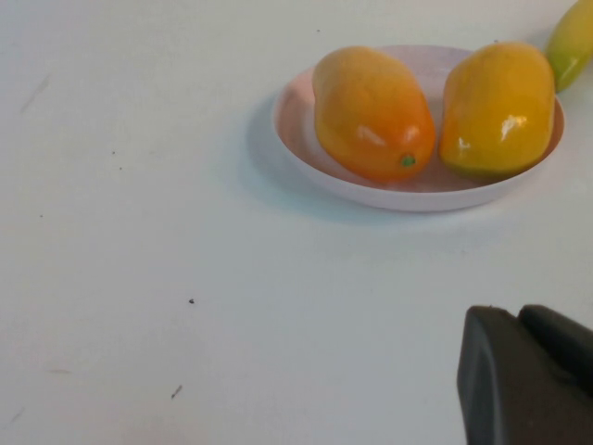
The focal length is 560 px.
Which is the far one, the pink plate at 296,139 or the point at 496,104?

The pink plate at 296,139.

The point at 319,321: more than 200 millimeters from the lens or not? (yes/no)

Yes.

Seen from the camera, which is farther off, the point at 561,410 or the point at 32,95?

The point at 32,95.

